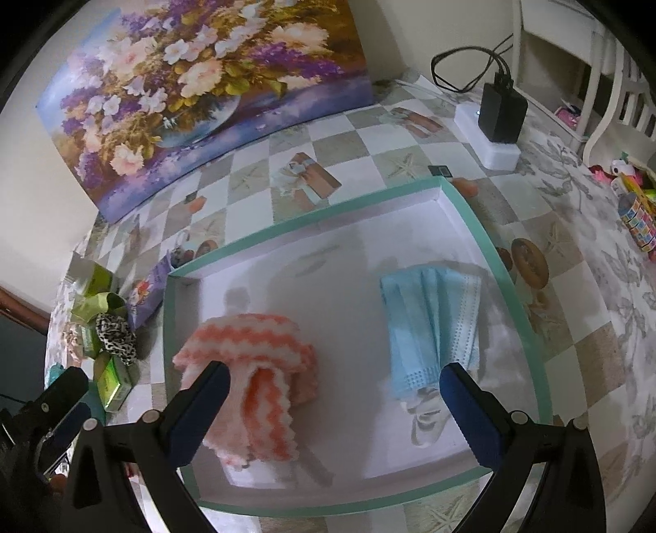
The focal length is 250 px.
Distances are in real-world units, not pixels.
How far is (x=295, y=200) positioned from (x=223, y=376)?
0.690 feet

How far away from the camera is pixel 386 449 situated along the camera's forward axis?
0.152 m

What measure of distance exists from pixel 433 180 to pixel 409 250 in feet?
0.228

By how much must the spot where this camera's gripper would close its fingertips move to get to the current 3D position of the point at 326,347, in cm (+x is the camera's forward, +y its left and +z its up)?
(6.2, 0.6, -0.9)

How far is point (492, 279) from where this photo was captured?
6.73 inches

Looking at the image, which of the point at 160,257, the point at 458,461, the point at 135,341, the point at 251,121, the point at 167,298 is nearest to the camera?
the point at 458,461

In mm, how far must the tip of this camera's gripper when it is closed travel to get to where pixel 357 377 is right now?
59

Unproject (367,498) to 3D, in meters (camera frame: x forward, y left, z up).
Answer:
(0.135, -0.026, -0.151)

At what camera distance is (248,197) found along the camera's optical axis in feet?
0.924

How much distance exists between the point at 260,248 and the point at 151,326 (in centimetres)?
17.4

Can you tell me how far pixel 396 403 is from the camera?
164mm

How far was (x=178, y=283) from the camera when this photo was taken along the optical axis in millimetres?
236

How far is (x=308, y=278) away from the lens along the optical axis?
0.713ft

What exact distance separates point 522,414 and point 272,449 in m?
0.148

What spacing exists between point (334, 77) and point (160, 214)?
34.9cm

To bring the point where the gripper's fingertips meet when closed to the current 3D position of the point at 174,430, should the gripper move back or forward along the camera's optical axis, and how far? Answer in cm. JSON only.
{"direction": "back", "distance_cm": 7.1}

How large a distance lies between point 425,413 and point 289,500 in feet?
0.427

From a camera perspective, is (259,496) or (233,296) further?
(233,296)

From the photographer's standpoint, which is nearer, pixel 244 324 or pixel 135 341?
pixel 244 324

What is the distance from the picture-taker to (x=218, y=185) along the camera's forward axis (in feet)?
1.021

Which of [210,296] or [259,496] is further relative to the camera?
[210,296]

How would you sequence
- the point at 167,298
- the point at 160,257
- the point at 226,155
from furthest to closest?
the point at 226,155 → the point at 160,257 → the point at 167,298

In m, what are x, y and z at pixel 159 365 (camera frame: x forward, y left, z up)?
(0.226, 0.195, -0.085)

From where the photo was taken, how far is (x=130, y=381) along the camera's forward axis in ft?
0.743

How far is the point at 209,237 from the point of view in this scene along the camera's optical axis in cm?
27.4

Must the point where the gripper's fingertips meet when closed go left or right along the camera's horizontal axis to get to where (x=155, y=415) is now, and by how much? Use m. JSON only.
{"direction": "left", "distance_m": 0.060}

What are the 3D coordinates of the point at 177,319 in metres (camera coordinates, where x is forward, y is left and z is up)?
(0.222, 0.159, -0.031)
